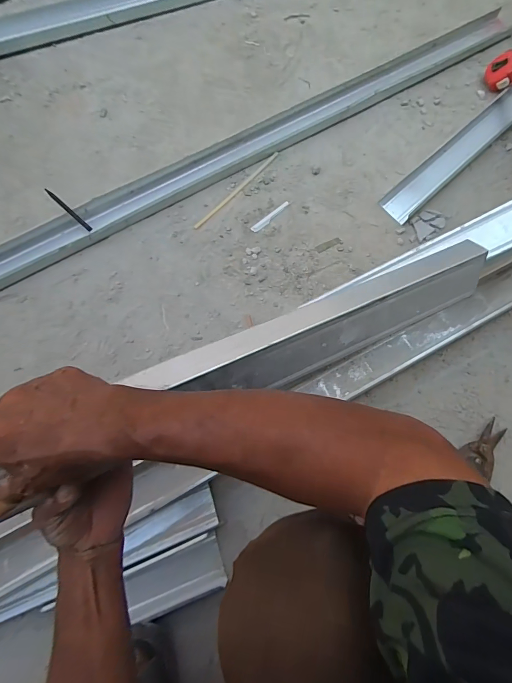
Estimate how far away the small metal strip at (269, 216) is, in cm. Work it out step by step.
Opposite edges: (251, 231), (289, 203)
True size parallel to the image plane ≈ 10.3 cm
Apparent size = √((289 - 251)² + (231 - 203)²) = 47 px
Focal length ≈ 360 px
Distance = focal length · true size / apparent size = 360 · 10.3 / 47 = 78.9 cm
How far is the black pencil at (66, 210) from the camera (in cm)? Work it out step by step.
Opposite edges: (45, 188), (92, 231)
True size parallel to the image plane ≈ 12.9 cm
Apparent size = √((92 - 45)² + (231 - 188)²) = 64 px
Distance = focal length · true size / apparent size = 360 · 12.9 / 64 = 72.6 cm
